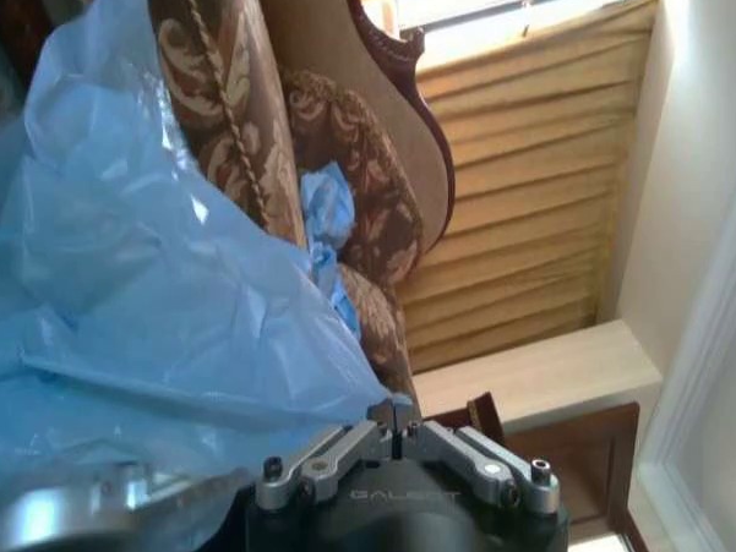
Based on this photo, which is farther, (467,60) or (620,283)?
(620,283)

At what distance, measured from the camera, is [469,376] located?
3.125 m

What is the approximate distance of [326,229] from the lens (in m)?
1.287

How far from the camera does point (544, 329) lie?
341.4 cm

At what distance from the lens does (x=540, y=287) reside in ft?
10.528

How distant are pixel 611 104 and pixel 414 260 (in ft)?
5.723

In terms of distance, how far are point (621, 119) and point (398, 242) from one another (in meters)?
1.925

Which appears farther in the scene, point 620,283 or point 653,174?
point 620,283

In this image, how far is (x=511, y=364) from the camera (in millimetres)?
3049

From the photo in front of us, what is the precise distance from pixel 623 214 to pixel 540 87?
1058mm

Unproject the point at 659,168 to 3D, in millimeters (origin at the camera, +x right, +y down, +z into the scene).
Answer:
(1827, -506, 2464)

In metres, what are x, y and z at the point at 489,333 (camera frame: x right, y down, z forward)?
(1.033, 0.368, 3.369)

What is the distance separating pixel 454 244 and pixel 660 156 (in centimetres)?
133.0

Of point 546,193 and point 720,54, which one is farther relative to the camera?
point 546,193

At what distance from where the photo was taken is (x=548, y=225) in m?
2.961

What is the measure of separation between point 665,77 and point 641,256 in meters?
0.891

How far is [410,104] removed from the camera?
1808mm

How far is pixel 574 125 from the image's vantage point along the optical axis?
103.06 inches

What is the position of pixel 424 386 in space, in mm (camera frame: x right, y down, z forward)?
(460, 674, 3232)

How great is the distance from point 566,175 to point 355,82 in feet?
6.073

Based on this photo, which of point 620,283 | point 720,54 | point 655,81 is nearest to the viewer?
point 720,54

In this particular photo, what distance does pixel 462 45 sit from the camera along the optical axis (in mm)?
2262

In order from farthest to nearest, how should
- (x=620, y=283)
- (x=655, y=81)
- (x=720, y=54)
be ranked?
(x=620, y=283), (x=655, y=81), (x=720, y=54)
